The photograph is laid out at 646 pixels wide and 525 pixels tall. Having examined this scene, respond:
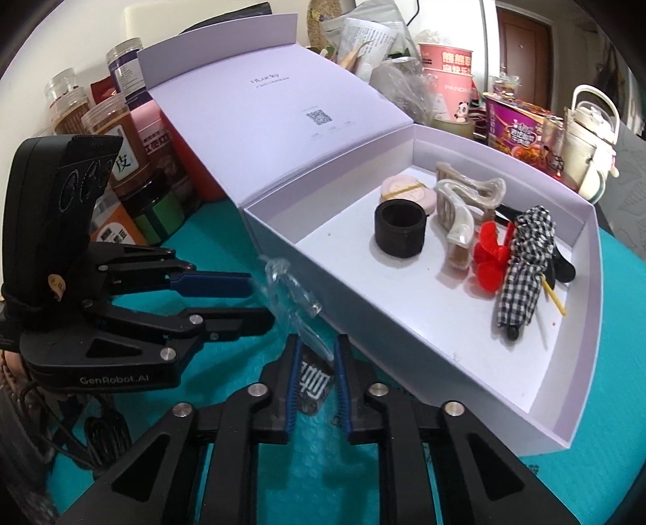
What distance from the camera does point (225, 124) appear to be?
0.174m

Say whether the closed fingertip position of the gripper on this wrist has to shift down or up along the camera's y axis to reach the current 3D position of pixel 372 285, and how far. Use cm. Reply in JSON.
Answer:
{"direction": "up", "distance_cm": 3.0}

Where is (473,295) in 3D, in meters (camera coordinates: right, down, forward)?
(0.108, 0.014, 0.147)

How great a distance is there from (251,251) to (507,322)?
207 mm

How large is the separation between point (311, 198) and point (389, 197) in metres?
0.072

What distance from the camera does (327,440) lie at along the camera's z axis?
0.111 meters

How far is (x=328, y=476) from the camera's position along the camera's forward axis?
0.097 m

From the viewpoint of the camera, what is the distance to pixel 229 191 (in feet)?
0.520

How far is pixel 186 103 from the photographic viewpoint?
174mm

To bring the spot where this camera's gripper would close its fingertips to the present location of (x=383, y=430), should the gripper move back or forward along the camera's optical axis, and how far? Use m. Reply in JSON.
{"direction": "back", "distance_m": 0.066}

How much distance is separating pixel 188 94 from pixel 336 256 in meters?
0.224

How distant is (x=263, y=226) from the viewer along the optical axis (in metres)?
0.145

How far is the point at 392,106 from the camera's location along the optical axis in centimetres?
22.7

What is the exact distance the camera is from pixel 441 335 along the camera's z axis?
5.35 inches

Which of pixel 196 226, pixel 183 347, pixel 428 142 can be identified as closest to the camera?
pixel 183 347

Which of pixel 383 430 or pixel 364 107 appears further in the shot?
pixel 364 107

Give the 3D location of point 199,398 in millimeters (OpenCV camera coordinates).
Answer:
(-77, 80, 134)

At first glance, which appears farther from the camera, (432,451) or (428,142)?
(428,142)

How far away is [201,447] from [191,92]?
0.288 m

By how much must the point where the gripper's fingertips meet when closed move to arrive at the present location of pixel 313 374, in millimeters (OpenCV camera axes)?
(-4, 21, 8)

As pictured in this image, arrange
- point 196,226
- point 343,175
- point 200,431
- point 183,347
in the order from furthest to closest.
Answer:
point 196,226, point 343,175, point 183,347, point 200,431

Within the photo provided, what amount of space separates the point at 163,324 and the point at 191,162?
0.784 ft

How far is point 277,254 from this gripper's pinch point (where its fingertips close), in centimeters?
6.1

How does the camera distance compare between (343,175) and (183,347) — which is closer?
(183,347)

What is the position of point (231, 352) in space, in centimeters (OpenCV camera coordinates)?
(-5.7, 5.1, 15.4)

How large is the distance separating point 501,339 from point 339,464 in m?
0.122

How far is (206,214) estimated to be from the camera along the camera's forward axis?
278mm
